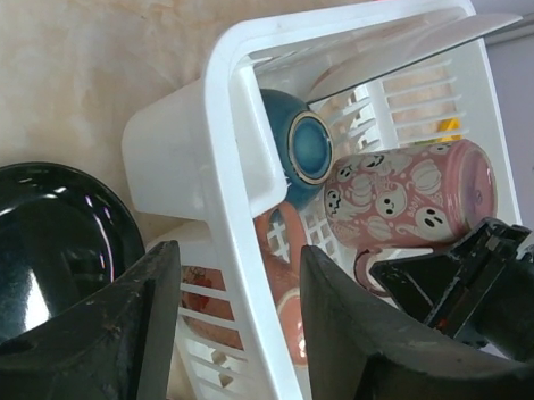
Sliding the camera sideways to get the pinkish cup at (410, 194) out of the shot quickest, which way should it move, left or right?
A. right B. left
B
Taking leftward in the camera view as positive, is the sideways position of the pinkish cup minus that of the gripper negative or positive?
A. positive B. negative
B
In the picture, is moving to the dark plate at (28, 240) from the centre a move away from or towards the right edge?
A. away from B. towards
A
